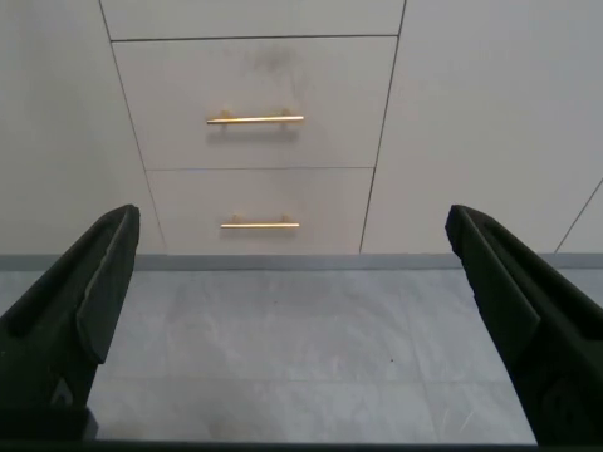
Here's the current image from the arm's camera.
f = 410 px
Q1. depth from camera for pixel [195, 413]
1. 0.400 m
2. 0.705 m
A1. 2

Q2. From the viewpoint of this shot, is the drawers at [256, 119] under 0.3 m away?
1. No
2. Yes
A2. 1

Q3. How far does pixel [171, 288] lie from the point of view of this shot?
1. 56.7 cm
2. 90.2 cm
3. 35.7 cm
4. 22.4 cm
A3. 2

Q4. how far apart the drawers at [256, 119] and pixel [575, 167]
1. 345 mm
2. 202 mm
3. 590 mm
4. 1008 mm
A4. 3

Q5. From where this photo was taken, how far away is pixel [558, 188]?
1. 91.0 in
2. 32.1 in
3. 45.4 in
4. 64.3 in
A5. 2

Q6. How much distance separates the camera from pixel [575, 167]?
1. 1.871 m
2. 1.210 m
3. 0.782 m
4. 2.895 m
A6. 3

